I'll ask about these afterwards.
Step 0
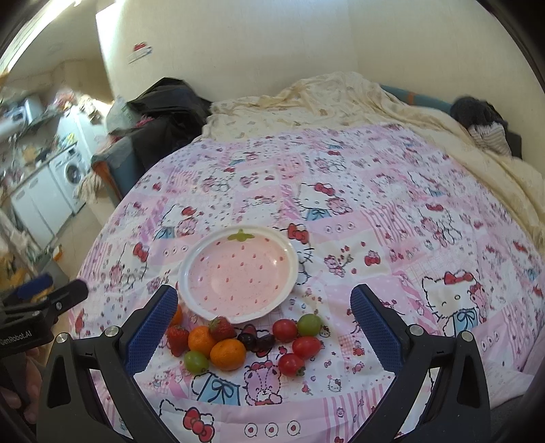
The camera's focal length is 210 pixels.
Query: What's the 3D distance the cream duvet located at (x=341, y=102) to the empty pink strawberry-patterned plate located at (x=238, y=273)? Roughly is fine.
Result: The estimated distance from the empty pink strawberry-patterned plate located at (x=238, y=273) to the cream duvet located at (x=341, y=102) is 129 centimeters.
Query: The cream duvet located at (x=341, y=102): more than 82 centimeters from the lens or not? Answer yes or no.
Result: Yes
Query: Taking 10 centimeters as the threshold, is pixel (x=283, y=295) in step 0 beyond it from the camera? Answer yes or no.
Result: Yes
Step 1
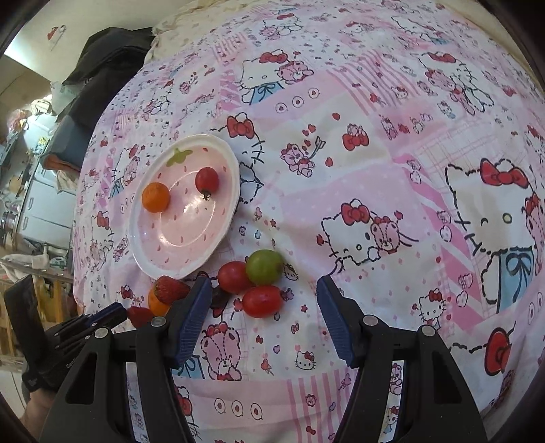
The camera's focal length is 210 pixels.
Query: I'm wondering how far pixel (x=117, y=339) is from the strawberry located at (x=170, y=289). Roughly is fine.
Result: The actual distance between the strawberry located at (x=170, y=289) and pixel (x=117, y=339) is close to 13 centimeters.
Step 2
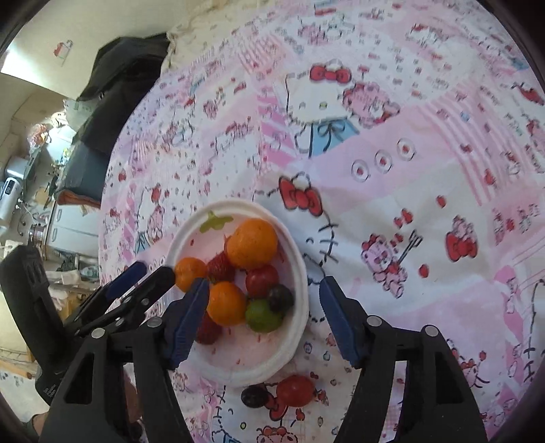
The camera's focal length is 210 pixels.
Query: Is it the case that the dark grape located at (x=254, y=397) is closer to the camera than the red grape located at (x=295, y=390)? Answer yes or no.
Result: No
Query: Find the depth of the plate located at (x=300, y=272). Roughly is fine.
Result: From the viewpoint of this photo, the plate located at (x=300, y=272) is 16 centimeters away.
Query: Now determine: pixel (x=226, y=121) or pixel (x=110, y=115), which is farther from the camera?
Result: Between pixel (x=226, y=121) and pixel (x=110, y=115), the more distant from the lens is pixel (x=110, y=115).
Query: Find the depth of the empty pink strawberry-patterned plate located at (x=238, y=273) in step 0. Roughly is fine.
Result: Relative to the camera, the empty pink strawberry-patterned plate located at (x=238, y=273) in step 0 sits at a depth of 35 centimeters.
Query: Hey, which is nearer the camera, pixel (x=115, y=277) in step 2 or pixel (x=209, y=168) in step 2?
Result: Out of pixel (x=115, y=277) in step 2 and pixel (x=209, y=168) in step 2, closest to the camera is pixel (x=209, y=168) in step 2.
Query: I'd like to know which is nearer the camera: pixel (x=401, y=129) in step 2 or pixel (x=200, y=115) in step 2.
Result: Of pixel (x=401, y=129) in step 2 and pixel (x=200, y=115) in step 2, the lower depth value goes to pixel (x=401, y=129) in step 2.
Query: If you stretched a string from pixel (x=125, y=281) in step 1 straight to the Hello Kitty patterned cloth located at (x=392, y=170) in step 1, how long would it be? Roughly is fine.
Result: The Euclidean distance from pixel (x=125, y=281) in step 1 to the Hello Kitty patterned cloth located at (x=392, y=170) in step 1 measures 37 centimeters.
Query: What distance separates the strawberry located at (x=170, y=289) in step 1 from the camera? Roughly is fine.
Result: Seen from the camera, the strawberry located at (x=170, y=289) in step 1 lies at a depth of 19 centimeters.
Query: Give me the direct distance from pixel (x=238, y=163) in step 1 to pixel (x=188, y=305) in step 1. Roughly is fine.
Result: The estimated distance from pixel (x=188, y=305) in step 1 to pixel (x=238, y=163) in step 1 is 17 centimeters.
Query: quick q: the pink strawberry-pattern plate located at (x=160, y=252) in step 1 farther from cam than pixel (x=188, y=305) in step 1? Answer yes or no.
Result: Yes
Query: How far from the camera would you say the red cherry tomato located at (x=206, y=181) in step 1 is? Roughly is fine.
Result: The image puts the red cherry tomato located at (x=206, y=181) in step 1 at a depth of 24 centimeters.
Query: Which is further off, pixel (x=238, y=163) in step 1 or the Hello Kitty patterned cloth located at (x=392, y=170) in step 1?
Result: When pixel (x=238, y=163) in step 1 and the Hello Kitty patterned cloth located at (x=392, y=170) in step 1 are compared by camera distance, the farther is pixel (x=238, y=163) in step 1.
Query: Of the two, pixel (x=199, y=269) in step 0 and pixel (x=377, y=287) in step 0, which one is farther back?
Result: Between pixel (x=199, y=269) in step 0 and pixel (x=377, y=287) in step 0, the greater distance from the camera belongs to pixel (x=199, y=269) in step 0.
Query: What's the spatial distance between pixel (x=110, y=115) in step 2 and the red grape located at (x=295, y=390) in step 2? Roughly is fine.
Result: Pixel (x=110, y=115) in step 2 and the red grape located at (x=295, y=390) in step 2 are 87 centimeters apart.
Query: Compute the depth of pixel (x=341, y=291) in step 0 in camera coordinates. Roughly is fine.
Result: Pixel (x=341, y=291) in step 0 lies at roughly 27 centimeters from the camera.
